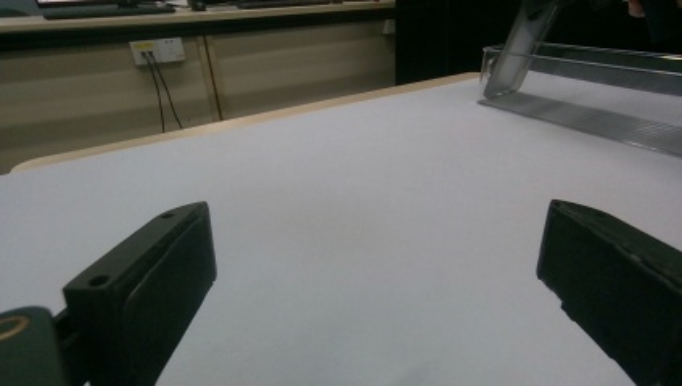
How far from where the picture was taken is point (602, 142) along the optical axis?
36.6cm

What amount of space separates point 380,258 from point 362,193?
0.254ft

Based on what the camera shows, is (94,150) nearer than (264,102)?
Yes

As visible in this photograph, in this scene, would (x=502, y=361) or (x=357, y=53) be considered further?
(x=357, y=53)

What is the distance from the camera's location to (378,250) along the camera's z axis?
0.738 ft

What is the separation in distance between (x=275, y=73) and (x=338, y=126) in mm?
1240

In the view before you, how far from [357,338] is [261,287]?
6.4cm

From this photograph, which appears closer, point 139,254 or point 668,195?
point 139,254

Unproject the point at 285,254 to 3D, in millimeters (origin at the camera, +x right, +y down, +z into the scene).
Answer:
(-35, 40, 223)

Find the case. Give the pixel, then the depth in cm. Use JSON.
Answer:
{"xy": [518, 49], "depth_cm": 44.8}

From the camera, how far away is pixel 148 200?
0.928ft

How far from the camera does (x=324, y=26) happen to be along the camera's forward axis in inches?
61.99

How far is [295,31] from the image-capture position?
1509 mm

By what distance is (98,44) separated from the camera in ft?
3.68

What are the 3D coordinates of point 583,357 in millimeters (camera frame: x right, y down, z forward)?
(111, 76, 158)

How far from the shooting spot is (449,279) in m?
0.20

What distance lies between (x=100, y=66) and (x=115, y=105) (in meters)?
0.13

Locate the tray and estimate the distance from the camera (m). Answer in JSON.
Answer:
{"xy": [594, 113], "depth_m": 0.372}

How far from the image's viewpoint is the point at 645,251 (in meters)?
0.07
